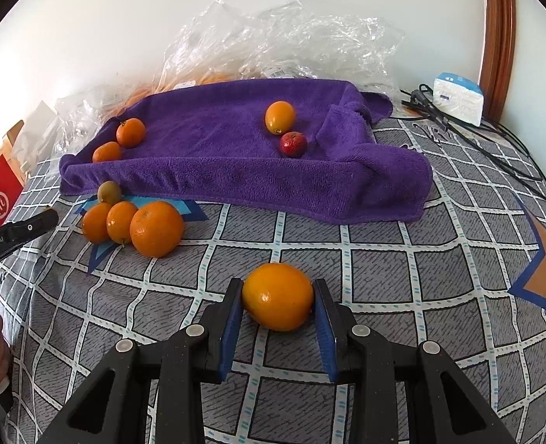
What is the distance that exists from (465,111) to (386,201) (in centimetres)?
29.4

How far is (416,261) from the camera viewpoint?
0.13 metres

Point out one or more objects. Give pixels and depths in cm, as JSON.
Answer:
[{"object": "orange", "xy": [278, 297], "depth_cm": 9.9}, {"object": "white-and-blue box", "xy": [458, 96], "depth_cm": 24.4}]

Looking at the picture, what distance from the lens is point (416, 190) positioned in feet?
0.45

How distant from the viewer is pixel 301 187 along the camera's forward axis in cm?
15.1

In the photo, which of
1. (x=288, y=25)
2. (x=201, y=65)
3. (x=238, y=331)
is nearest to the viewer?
(x=238, y=331)

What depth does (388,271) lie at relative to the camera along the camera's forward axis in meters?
0.12

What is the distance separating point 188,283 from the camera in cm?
13.7

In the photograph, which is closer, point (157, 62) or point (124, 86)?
point (124, 86)

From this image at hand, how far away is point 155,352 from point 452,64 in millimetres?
620

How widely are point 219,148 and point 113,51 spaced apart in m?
0.50

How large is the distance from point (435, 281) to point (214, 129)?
0.26 meters

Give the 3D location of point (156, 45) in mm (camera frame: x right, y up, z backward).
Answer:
(-257, 387, -369)

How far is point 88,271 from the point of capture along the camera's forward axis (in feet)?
0.48

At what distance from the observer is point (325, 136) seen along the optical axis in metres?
0.21

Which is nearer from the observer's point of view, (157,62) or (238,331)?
(238,331)

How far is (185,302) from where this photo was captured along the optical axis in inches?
5.04

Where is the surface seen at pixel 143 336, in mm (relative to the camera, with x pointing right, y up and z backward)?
(-76, -66, -113)
